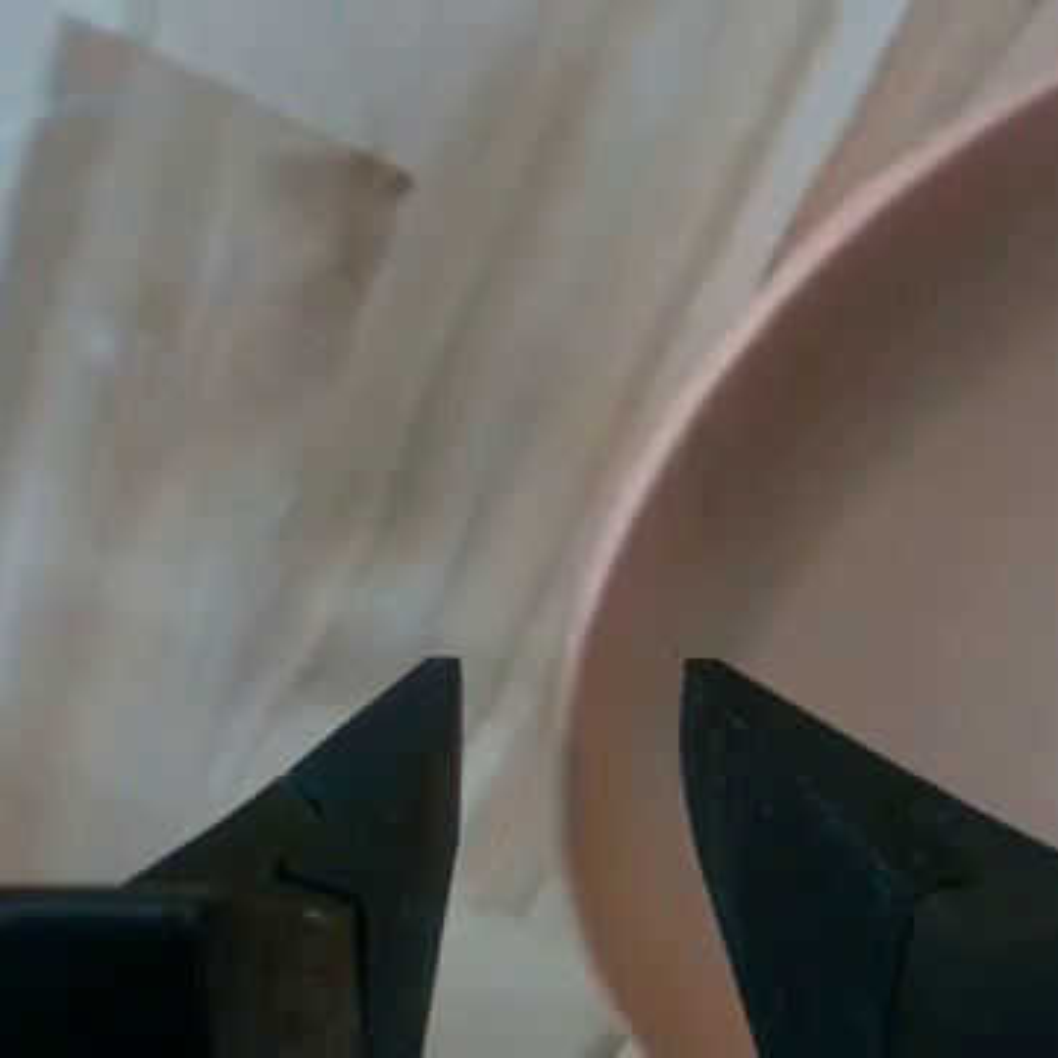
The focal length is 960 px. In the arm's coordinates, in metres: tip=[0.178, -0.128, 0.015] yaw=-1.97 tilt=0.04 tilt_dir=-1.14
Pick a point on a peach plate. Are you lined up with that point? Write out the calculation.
Peach plate: pixel (1021, 559)
Spot straight below the gripper: (568, 630)
Gap right in the picture ≈ 0.067 m
Gap up in the picture ≈ 0.006 m
Picture right, in the arm's axes = (cos(yaw), sin(yaw)) = (cos(-1.97), sin(-1.97)) = (-0.389, -0.921)
Picture up, in the arm's axes = (-sin(yaw), cos(yaw)) = (0.921, -0.389)
Move = gap right × picture right + gap up × picture up = 0.067 × (-0.389, -0.921) + 0.006 × (0.921, -0.389) = (-0.021, -0.064) m
Goal = tip + move = (0.178, -0.128) + (-0.021, -0.064) = (0.157, -0.192) m
Distance to move = √((-0.021)² + (-0.064)²) = 0.067 m
Lined up (within 0.02 m)? 0.067 ≥ 0.02, so no
